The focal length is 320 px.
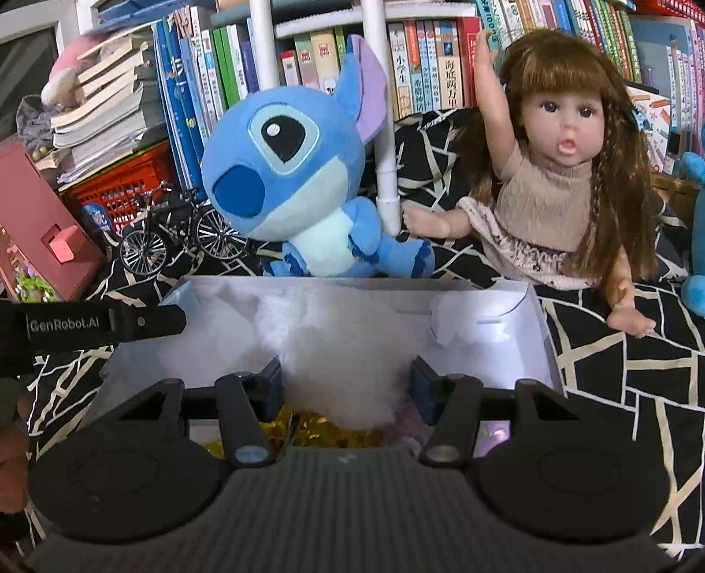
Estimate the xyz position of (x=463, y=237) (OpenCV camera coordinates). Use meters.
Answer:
(0.117, -0.044, 0.317)

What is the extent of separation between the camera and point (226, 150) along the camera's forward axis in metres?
0.21

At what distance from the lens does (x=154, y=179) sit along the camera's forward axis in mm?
327

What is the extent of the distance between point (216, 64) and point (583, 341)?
430 mm

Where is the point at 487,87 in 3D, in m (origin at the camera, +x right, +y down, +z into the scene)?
(0.101, -0.139, 0.192)

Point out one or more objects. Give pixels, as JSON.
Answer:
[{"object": "white fluffy pompom", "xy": [344, 353]}]

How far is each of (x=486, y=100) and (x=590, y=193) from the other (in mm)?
110

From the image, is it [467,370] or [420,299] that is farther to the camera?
[420,299]

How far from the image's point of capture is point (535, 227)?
0.24 metres

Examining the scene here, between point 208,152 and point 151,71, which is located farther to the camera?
point 151,71

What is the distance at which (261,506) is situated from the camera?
0.04m

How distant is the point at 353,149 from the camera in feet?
0.72

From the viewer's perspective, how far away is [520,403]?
0.07 m

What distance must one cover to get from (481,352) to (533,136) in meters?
0.16

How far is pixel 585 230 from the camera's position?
21.5 centimetres

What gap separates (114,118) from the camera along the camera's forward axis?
273 mm

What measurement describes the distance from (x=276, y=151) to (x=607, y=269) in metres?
0.27

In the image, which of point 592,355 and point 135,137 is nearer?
point 592,355
